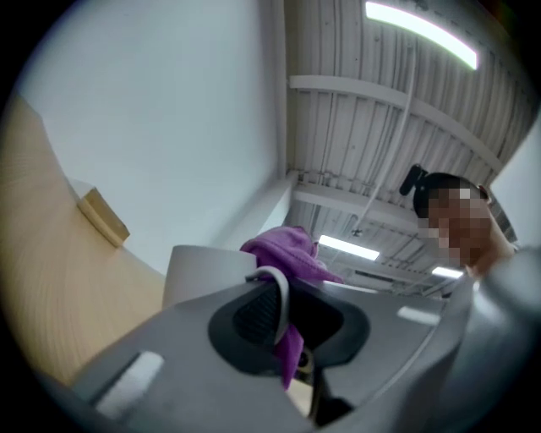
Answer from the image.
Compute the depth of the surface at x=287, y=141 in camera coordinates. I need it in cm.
about 152 centimetres
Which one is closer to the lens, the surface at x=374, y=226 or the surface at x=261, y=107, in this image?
the surface at x=261, y=107
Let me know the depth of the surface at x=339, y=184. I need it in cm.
about 190 centimetres
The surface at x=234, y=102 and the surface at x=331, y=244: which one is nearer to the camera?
the surface at x=234, y=102
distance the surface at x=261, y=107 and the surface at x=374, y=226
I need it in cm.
about 258 centimetres
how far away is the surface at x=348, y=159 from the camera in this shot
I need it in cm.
about 158 centimetres
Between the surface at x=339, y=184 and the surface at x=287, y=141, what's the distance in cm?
about 105 centimetres
